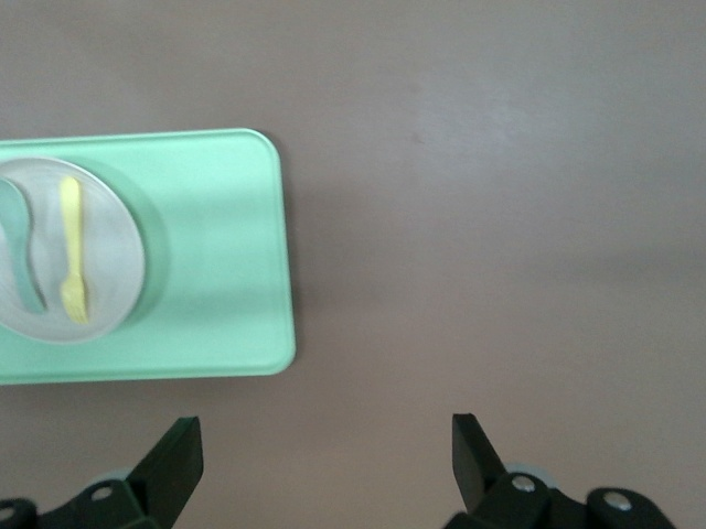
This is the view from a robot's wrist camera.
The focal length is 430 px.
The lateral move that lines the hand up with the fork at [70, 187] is 0.280 metres left.
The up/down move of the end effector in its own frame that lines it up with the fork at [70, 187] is 0.108 metres up.
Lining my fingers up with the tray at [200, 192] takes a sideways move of 0.147 metres left.
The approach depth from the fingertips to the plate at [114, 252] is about 0.299 metres.
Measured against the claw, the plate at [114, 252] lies left.
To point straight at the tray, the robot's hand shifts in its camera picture up.
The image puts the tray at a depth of 0.441 metres.
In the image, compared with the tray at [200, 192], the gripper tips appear lower.
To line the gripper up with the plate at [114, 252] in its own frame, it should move 0.245 metres left and 0.040 metres up.
